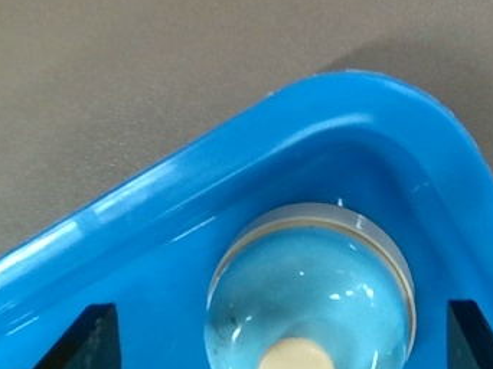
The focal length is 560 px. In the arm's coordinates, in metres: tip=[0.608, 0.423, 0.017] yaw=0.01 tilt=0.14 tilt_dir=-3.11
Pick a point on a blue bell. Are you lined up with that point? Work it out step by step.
Blue bell: at (312, 339)
Going straight down, the gripper lands at: (282, 311)
Gap right in the picture ≈ 0.012 m
Gap up in the picture ≈ 0.006 m (measured in the arm's xy plane; from this camera angle, the point appears below the landing spot)
Picture right, in the arm's axes = (cos(yaw), sin(yaw)) = (cos(0.01), sin(0.01)) = (1.000, 0.010)
Picture up, in the arm's axes = (-sin(yaw), cos(yaw)) = (-0.010, 1.000)
Move = gap right × picture right + gap up × picture up = 0.012 × (1.000, 0.010) + 0.006 × (-0.010, 1.000) = (0.012, 0.006) m
Target = tip + move = (0.608, 0.423) + (0.012, 0.006) = (0.620, 0.429) m
Length of the move = √(0.012² + 0.006²) = 0.013 m
Lined up (within 0.02 m)? 0.013 < 0.02, so yes
